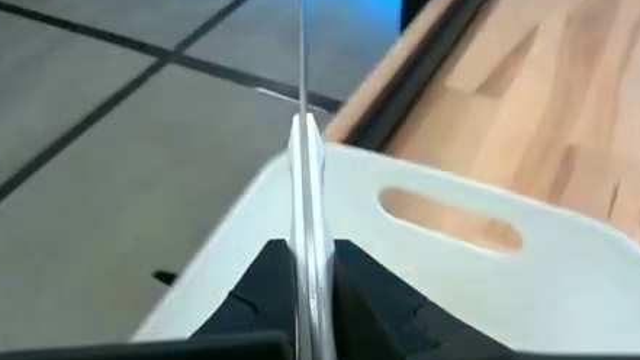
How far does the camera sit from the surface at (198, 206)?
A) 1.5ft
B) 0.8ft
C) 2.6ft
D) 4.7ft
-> D
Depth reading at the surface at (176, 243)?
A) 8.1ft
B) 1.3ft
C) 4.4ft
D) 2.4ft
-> C
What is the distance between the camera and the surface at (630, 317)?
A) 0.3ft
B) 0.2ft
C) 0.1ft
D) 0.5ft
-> D
